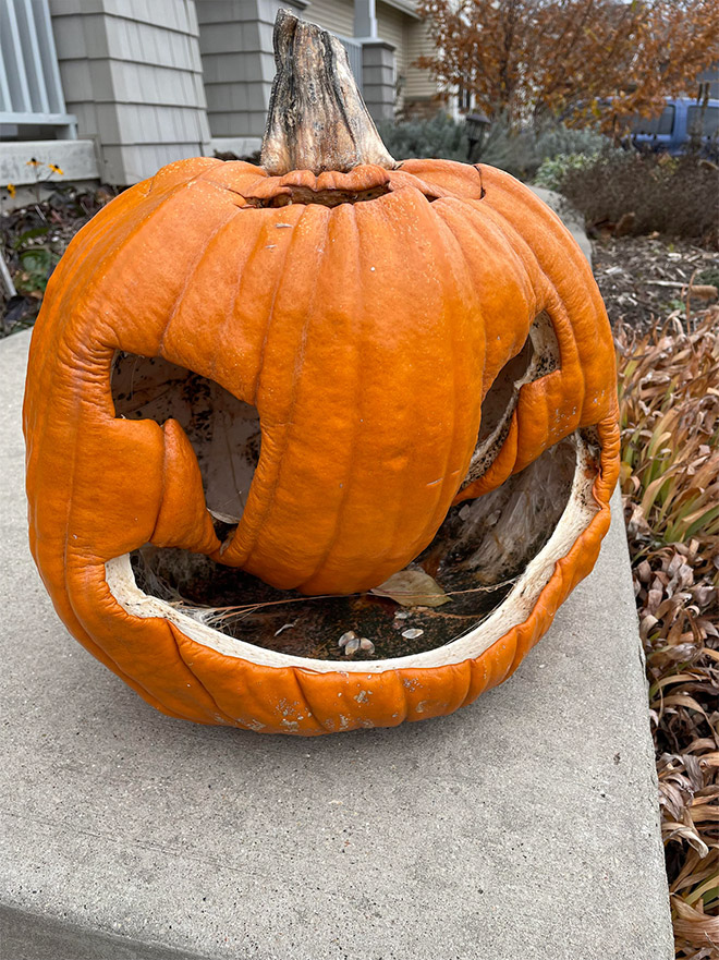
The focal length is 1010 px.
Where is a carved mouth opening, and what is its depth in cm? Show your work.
Position in the image: (394, 623)
Opposite edges: (116, 558), (573, 536)
Size in pixels = sqrt((573 - 116)**2 + (558 - 536)**2) = 458 px
Physical size ~ 28.5 cm
Distance from the camera = focal length * physical size / size in pixels = 1010 * 28.5 / 458 = 62.8 cm
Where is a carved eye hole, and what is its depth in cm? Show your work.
Position in the image: (509, 391)
Opposite edges: (461, 487), (550, 319)
Size in pixels = sqrt((550 - 461)**2 + (487 - 319)**2) = 190 px
Physical size ~ 11.7 cm
Distance from the camera = focal length * physical size / size in pixels = 1010 * 11.7 / 190 = 62.2 cm
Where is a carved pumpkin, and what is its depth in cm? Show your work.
Position in the image: (318, 417)
Opposite edges: (204, 717), (416, 161)
Size in pixels = sqrt((416 - 204)**2 + (717 - 161)**2) = 595 px
Physical size ~ 30.5 cm
Distance from the camera = focal length * physical size / size in pixels = 1010 * 30.5 / 595 = 51.8 cm
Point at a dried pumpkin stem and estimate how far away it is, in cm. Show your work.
Position in the image: (316, 106)
Opposite edges: (285, 10), (336, 169)
Size in pixels = sqrt((336 - 285)**2 + (169 - 10)**2) = 167 px
Physical size ~ 8.9 cm
Distance from the camera = focal length * physical size / size in pixels = 1010 * 8.9 / 167 = 53.8 cm
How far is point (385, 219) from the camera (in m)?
0.501
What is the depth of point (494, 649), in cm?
53.7
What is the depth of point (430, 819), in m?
0.540
